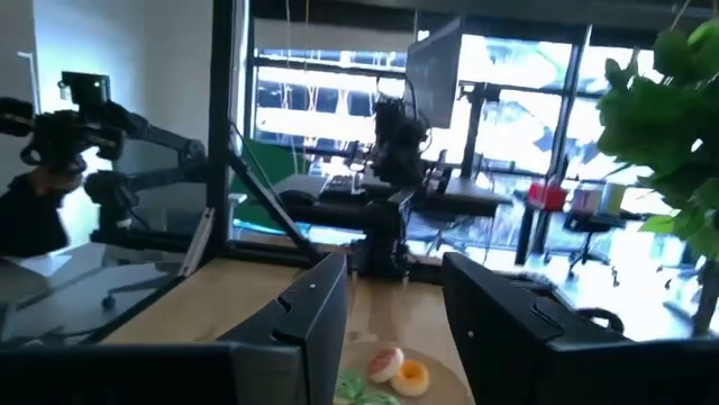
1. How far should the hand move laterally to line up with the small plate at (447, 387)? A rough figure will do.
right by 4 in
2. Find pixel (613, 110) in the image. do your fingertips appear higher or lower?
lower
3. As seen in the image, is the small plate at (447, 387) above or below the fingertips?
below
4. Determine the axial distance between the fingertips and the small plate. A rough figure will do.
9 in
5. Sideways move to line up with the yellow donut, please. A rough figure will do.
right by 2 in
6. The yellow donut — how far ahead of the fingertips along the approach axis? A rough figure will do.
9 in
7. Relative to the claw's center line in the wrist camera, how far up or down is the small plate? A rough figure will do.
down by 12 in
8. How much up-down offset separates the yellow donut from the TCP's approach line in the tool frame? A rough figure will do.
down by 11 in
